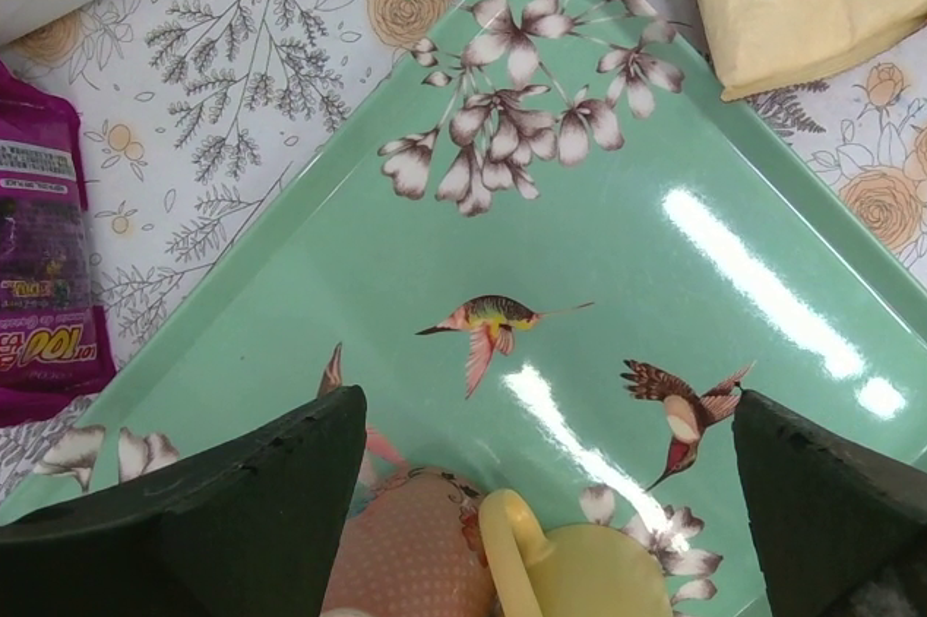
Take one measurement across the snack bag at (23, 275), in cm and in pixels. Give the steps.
Physical span ≈ 14.9 cm
Edges: (23, 84), (23, 420)
Span in the image = 420 - 84 = 336 px
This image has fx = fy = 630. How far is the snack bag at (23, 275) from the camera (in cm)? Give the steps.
Distance from the camera = focal length × physical span / span in the image = 630 × 14.9 / 336 = 27.9 cm
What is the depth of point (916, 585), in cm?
7.3
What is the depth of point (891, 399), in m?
0.291
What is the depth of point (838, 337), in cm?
29.0
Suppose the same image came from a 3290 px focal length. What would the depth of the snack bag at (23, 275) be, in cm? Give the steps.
Distance from the camera = focal length × physical span / span in the image = 3290 × 14.9 / 336 = 145.9 cm
